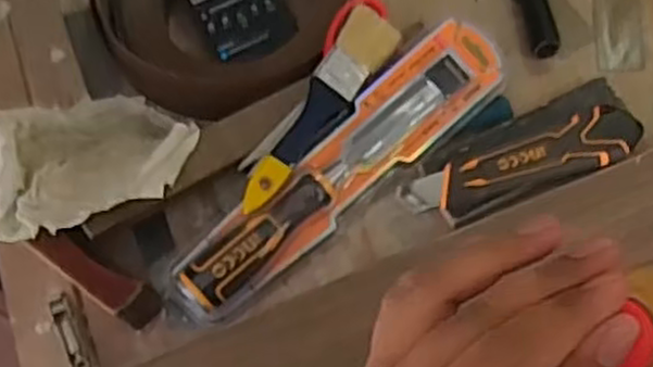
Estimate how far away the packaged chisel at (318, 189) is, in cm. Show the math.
Edge pixels: (181, 303), (490, 40)
Real size ~ 31.4 cm
Apparent size = sqrt((490 - 181)**2 + (303 - 40)**2) = 406 px
Focal length ~ 820 px
Distance = focal length * real size / apparent size = 820 * 31.4 / 406 = 63.4 cm
